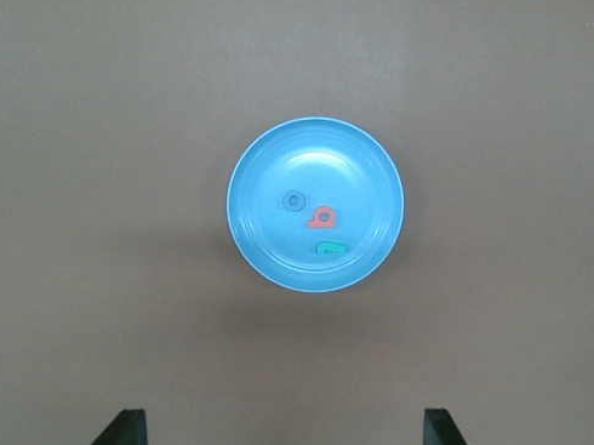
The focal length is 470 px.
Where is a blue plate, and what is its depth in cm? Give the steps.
Location: (314, 197)
Opposite edges: (227, 204), (403, 204)
Size in pixels = 403 - 227 = 176 px
True size ~ 19.7 cm
Depth = focal length * true size / size in pixels = 470 * 19.7 / 176 = 52.6 cm
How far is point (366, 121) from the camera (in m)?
0.53
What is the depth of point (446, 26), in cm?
51.1
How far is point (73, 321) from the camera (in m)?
0.57
